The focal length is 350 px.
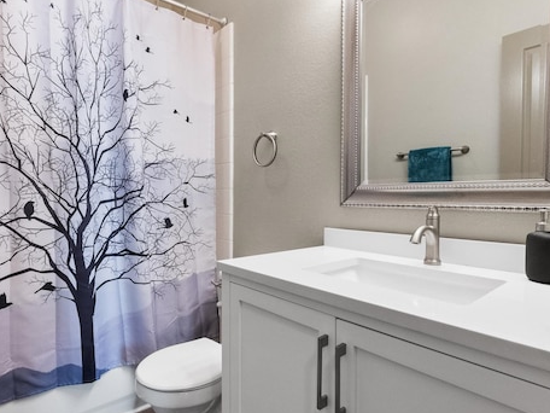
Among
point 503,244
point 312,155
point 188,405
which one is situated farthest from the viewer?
point 312,155

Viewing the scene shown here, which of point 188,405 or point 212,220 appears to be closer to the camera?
point 188,405

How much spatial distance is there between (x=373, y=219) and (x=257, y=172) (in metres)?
0.70

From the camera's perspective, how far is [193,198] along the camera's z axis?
6.20ft

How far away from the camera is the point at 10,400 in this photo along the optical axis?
1.40m

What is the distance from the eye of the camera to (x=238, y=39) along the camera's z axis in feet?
6.28

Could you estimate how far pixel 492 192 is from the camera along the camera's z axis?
41.6 inches

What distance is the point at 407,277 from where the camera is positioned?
1.09 metres

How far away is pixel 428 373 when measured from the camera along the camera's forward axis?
649 mm

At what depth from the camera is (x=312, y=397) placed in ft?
2.75

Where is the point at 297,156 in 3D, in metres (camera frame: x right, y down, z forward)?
(0.10, -0.23, 1.61)

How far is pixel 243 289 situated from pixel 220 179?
1.10 m

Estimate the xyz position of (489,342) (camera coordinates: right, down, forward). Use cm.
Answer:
(33, 21, 56)

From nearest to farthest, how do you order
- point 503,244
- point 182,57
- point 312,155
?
point 503,244, point 312,155, point 182,57

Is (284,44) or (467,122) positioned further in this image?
(284,44)

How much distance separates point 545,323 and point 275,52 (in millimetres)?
1496

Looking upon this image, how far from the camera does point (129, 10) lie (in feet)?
5.42

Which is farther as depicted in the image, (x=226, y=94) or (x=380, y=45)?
(x=226, y=94)

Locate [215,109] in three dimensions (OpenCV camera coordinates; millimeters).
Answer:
(-352, -565, 2036)

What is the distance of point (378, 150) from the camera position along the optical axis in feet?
4.40

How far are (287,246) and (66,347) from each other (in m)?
1.11

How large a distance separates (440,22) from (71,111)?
57.9 inches

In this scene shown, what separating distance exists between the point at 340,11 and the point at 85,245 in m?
1.48
